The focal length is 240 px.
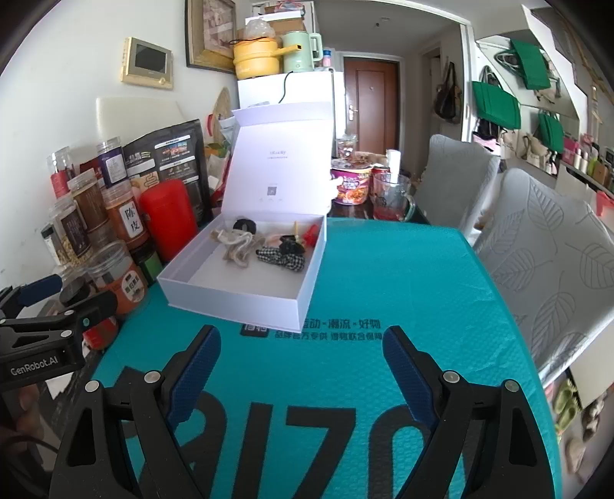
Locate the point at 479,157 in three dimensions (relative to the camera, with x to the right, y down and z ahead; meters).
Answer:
(0.596, -0.349, 0.571)

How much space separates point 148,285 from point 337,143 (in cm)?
80.3

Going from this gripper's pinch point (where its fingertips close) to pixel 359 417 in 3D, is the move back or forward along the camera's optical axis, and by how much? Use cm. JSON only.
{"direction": "forward", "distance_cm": 6.4}

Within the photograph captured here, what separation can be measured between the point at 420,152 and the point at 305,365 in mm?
3304

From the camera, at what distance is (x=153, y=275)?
376mm

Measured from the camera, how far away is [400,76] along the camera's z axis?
100.77 inches

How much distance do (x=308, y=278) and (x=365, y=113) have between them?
152.69 inches

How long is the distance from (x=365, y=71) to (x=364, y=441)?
417.4 cm

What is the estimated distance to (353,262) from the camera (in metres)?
0.39

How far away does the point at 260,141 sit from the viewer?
464 millimetres

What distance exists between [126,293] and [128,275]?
1.15 inches

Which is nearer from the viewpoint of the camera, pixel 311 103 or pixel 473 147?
pixel 311 103

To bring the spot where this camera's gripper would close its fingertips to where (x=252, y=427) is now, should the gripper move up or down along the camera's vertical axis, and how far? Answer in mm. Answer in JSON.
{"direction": "down", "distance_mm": 128}

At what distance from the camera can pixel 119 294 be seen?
282 millimetres

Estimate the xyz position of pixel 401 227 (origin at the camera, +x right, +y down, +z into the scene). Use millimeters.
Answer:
(208, -71, 461)

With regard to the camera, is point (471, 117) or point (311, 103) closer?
point (311, 103)

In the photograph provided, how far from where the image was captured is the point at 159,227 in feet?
1.25

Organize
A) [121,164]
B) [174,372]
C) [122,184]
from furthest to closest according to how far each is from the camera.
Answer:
[121,164]
[122,184]
[174,372]

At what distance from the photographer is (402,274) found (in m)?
0.36

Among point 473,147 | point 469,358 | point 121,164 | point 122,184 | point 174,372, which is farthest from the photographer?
point 473,147

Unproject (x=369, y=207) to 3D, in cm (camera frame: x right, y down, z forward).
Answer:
(17.9, -14.4, 59.7)

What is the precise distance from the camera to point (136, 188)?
0.39m

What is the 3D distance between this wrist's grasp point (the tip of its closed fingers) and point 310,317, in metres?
0.18

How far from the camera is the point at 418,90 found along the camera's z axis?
223.0 centimetres

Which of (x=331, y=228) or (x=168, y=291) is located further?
(x=331, y=228)

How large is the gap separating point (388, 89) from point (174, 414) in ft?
13.75

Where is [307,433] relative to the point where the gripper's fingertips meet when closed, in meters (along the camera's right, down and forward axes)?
(0.004, 0.129, 0.055)
